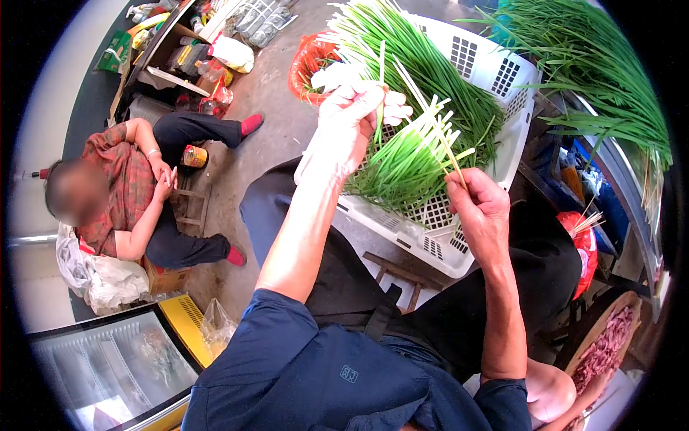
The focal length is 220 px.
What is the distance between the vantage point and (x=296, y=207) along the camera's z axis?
0.917ft

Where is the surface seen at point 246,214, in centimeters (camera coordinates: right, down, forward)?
(-15.7, -1.0, 33.6)

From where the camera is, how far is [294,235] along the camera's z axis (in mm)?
287

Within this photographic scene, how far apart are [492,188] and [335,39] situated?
13.79 inches

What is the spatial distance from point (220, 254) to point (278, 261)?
30.25 inches

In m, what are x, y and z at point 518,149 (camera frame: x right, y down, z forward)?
(0.296, -0.121, 0.269)

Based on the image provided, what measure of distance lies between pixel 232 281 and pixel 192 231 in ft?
1.387

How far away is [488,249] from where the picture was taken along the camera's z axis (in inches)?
8.02

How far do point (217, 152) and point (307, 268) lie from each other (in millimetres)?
1038

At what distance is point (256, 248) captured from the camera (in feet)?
1.115

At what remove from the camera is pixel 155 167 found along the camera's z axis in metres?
0.560

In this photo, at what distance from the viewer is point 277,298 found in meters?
0.292

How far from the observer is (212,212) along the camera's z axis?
1037mm

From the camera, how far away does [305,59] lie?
567 millimetres

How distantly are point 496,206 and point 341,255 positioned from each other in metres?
0.281

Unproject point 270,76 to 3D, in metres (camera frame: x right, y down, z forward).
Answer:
(-0.361, -0.720, 0.887)

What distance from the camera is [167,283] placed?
36.00 inches

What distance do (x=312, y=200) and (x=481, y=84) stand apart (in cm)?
51.0
